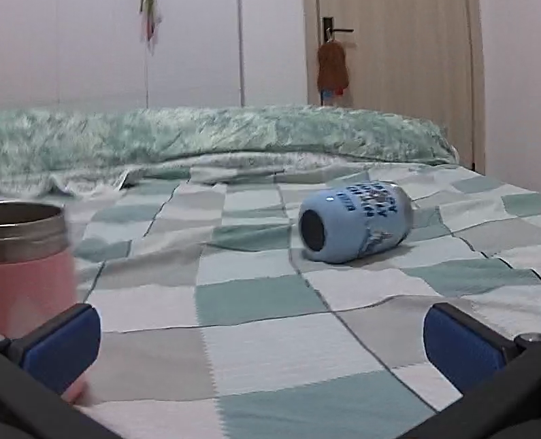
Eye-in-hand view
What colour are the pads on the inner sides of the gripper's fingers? The gripper's finger pads are dark blue.
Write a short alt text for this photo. A gripper's view across a bed with a checked cover, with a drinks container lying on its side and another standing at the left.
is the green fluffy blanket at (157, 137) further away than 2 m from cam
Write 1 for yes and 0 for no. 0
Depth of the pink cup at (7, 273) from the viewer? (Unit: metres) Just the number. 0.23
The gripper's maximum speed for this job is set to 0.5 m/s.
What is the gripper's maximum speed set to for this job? The maximum speed is set to 0.5 m/s.
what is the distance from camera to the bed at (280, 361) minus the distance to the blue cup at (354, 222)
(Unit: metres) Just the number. -0.20
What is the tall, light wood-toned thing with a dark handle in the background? A door
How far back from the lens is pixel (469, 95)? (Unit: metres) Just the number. 2.35
